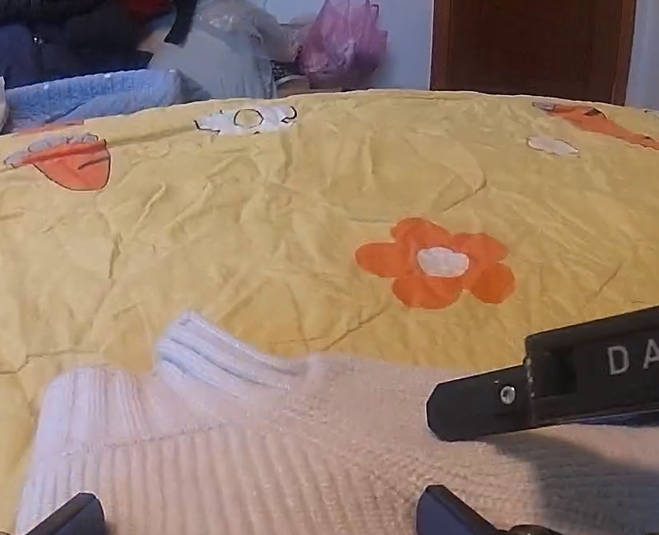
(1) i need the depth for the spot at pixel 337,187
I need it in centimeters. Tell me briefly.
Solution: From where the picture was taken, the spot at pixel 337,187 is about 44.6 cm away.
(2) i need the depth for the spot at pixel 628,112
I need it in centimeters. Tell me briefly.
Solution: From where the picture was taken, the spot at pixel 628,112 is about 76.1 cm away.
(3) i need the depth for the spot at pixel 103,37
I need it in centimeters. Tell me briefly.
Solution: From where the picture was taken, the spot at pixel 103,37 is about 143.4 cm away.
(4) i need the depth for the spot at pixel 329,296
I need it in centimeters. Tell me briefly.
Solution: From where the picture was taken, the spot at pixel 329,296 is about 32.2 cm away.
(5) i need the depth for the spot at pixel 543,295
I need it in centimeters. Tell me briefly.
Solution: From where the picture was taken, the spot at pixel 543,295 is about 33.1 cm away.
(6) i need the depth for the spot at pixel 317,114
I need it in centimeters. Tell me briefly.
Solution: From where the picture was taken, the spot at pixel 317,114 is about 61.2 cm away.
(7) How far is the spot at pixel 329,296 from the spot at pixel 543,295 in centimeters? Tell me briefly.
Solution: Straight-line distance, the spot at pixel 329,296 to the spot at pixel 543,295: 12.4 cm.
(8) distance from camera to the spot at pixel 492,469 in centimeters? Tell me briefly.
Solution: Measured from the camera, the spot at pixel 492,469 is 15.9 cm away.
